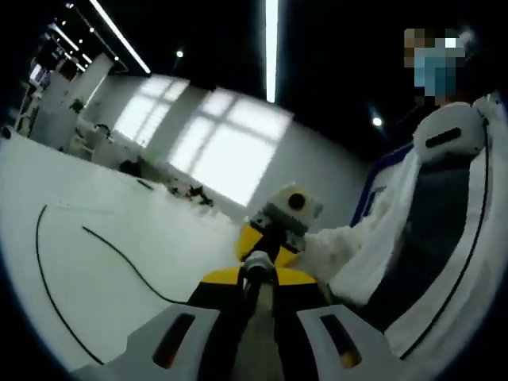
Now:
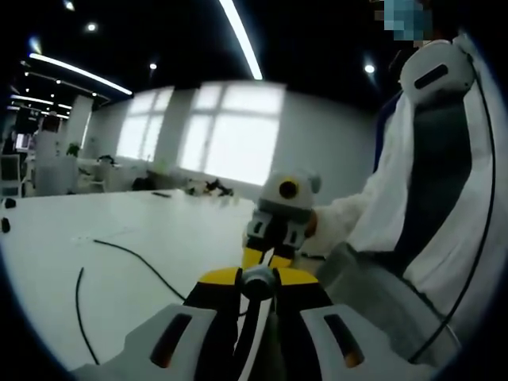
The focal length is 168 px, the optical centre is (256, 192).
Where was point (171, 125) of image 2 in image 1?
[174, 118]
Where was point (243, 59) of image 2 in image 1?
[263, 78]
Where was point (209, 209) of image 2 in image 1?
[187, 213]
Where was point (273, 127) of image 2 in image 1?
[269, 151]
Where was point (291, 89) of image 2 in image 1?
[297, 120]
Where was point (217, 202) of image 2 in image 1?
[197, 209]
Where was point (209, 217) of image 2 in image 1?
[186, 222]
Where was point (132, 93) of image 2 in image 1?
[150, 72]
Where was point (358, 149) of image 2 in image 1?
[344, 194]
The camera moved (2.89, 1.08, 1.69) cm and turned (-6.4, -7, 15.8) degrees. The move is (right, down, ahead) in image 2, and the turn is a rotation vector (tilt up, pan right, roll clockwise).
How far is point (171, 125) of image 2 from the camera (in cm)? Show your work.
Match in image 1: (174, 118)
Lens distortion: too large to triangulate
Estimated depth ≈ 268.7 cm
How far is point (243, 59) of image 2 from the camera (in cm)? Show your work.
Match in image 1: (263, 78)
Lens distortion: too large to triangulate
Estimated depth ≈ 213.3 cm
